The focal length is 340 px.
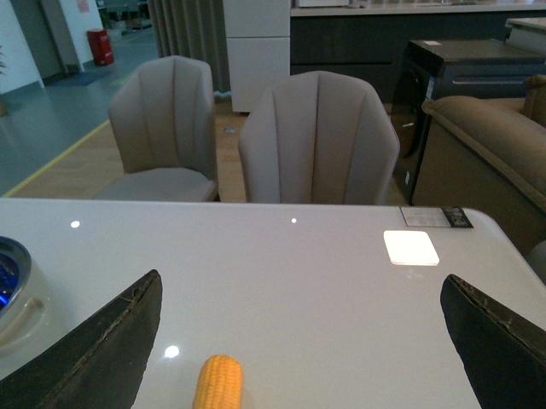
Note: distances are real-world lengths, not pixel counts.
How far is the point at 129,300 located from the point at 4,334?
1.258ft

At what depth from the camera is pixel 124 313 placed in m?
0.079

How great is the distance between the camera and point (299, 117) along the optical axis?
1.012 metres

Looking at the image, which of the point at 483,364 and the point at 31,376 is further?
the point at 483,364

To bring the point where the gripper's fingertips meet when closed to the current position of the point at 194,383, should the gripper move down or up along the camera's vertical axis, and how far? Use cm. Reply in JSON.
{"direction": "down", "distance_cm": 19.5}

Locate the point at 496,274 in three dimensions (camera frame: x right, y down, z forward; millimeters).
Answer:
(399, 119, 603)

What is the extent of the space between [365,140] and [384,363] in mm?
691

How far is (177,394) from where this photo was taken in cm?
40.6

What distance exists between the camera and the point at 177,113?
1330 mm

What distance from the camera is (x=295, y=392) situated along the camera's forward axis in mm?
415

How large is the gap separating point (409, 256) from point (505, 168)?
75.0 cm

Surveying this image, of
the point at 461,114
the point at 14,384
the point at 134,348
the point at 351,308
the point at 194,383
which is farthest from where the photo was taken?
the point at 461,114

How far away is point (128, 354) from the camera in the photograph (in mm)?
80

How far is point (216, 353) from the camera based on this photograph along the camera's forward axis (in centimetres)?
46.2

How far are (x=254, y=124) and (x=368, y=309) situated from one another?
0.648 m

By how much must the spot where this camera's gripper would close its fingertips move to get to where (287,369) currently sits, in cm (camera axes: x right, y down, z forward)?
(1.0, 18.9, 34.3)

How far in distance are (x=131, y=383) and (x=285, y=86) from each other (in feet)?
3.292

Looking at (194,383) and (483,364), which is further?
(194,383)

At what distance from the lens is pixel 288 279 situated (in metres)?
0.598

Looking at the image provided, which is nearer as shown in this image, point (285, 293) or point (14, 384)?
point (14, 384)

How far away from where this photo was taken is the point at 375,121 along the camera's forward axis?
982 mm

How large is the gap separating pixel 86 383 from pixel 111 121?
1.465 meters

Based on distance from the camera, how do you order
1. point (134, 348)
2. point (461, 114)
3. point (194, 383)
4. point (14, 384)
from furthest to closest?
point (461, 114), point (194, 383), point (134, 348), point (14, 384)

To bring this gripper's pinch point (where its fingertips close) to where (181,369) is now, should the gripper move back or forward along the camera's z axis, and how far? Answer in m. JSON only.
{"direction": "forward", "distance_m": 0.337}

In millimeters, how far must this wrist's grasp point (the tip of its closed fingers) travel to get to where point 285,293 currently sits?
483

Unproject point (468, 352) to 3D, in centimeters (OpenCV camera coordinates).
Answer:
(5.1, 3.8, 8.8)

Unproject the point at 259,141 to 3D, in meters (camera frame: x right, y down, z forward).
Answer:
(-0.040, -0.197, 1.005)
